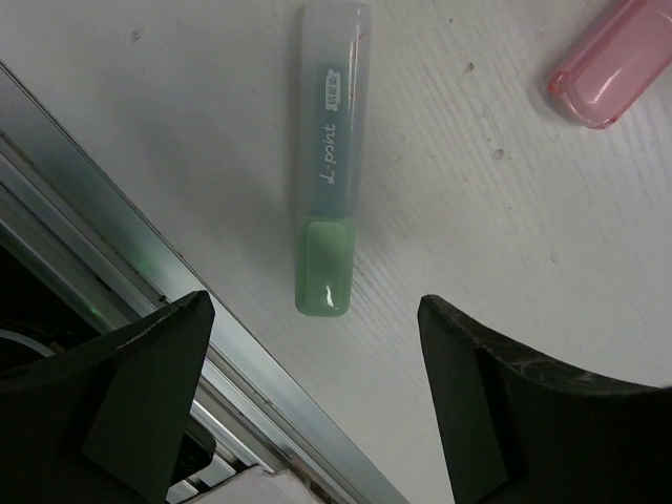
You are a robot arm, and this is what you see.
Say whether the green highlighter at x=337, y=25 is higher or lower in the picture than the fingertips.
higher
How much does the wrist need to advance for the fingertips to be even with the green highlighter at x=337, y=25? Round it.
about 7 centimeters
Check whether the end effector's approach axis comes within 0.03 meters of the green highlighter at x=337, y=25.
no
